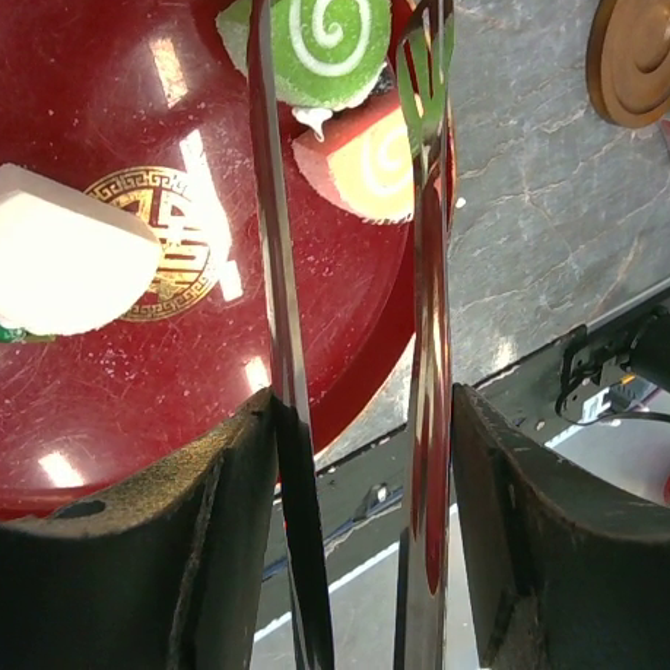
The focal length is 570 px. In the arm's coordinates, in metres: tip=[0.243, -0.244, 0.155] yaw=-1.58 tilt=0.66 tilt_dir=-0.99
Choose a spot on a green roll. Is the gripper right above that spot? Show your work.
Green roll: at (329, 13)
Where the gripper would land: (364, 396)
Gap right in the picture ≈ 0.051 m (measured parallel to the ground, though from here the point appears left of the landing spot)
Gap up in the picture ≈ 0.086 m
Picture right, in the arm's axes = (cos(yaw), sin(yaw)) = (cos(-1.58), sin(-1.58)) = (-0.009, -1.000)
Picture up, in the arm's axes = (-sin(yaw), cos(yaw)) = (1.000, -0.009)
Move = gap right * picture right + gap up * picture up = 0.051 * (-0.009, -1.000) + 0.086 * (1.000, -0.009) = (0.086, -0.052) m
Goal = tip + move = (0.243, -0.244) + (0.086, -0.052) = (0.329, -0.296) m
Length of the move = sqrt(0.086^2 + (-0.052)^2) = 0.100 m
Lined up (within 0.02 m)? 0.100 >= 0.02, so no
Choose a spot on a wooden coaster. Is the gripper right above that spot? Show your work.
Wooden coaster: at (650, 31)
Where the gripper would land: (364, 396)
Gap right in the picture ≈ 0.299 m
Gap up in the picture ≈ 0.073 m
Picture right, in the arm's axes = (cos(yaw), sin(yaw)) = (cos(-1.58), sin(-1.58)) = (-0.009, -1.000)
Picture up, in the arm's axes = (-sin(yaw), cos(yaw)) = (1.000, -0.009)
Move = gap right * picture right + gap up * picture up = 0.299 * (-0.009, -1.000) + 0.073 * (1.000, -0.009) = (0.070, -0.300) m
Goal = tip + move = (0.243, -0.244) + (0.070, -0.300) = (0.313, -0.544) m
Length of the move = sqrt(0.070^2 + (-0.300)^2) = 0.308 m
Lined up (within 0.02 m)? 0.308 >= 0.02, so no
